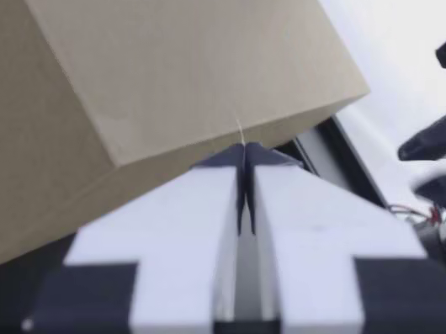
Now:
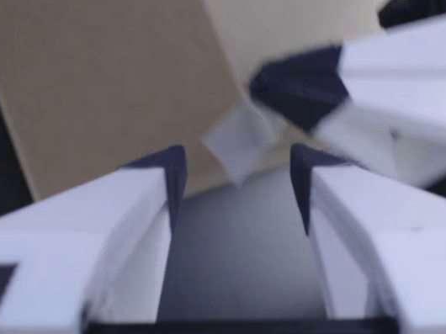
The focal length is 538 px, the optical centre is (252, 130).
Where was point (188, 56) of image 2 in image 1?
[40, 90]
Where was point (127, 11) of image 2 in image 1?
out of view
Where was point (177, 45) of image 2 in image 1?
[28, 81]
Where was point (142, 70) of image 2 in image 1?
[1, 108]
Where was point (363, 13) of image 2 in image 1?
[252, 27]
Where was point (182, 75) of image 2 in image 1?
[36, 109]
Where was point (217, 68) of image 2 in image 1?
[66, 99]
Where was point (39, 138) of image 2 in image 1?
out of view
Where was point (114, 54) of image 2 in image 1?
out of view
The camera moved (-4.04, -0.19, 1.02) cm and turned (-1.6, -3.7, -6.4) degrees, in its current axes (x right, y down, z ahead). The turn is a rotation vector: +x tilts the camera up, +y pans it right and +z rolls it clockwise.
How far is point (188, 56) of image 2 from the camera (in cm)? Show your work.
Same point in image 1: (40, 90)
Lens distortion: small
With the camera's turn undone = (40, 90) rotated by (1.6, 3.7, 6.4) degrees = (85, 55)
Disparity in x = 85 - 188 = -103 px
Pixels from centre = 85 - 252 = -167 px
Depth = (focal length * move right - pixels from centre * move ahead) / disparity = (538 * (-4.04) - (-167) * 1.02) / (-103) = (-2173.52 - (-170.34)) / (-103) = -2003.18 / (-103) = 19.4 cm
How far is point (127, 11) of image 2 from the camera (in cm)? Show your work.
Same point in image 1: out of view, so can't triangulate
Depth by eye ~ 20.3 cm
